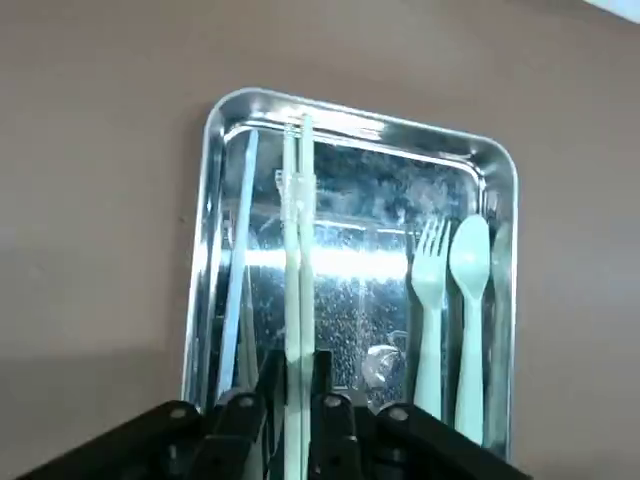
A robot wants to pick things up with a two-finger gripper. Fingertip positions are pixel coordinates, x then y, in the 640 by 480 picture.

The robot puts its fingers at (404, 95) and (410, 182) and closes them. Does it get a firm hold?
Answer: Yes

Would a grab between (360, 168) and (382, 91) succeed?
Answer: Yes

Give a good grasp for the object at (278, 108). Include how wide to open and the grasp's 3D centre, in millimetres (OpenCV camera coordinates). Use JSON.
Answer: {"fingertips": [[393, 106], [395, 167]], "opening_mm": 41, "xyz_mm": [47, -71, 251]}

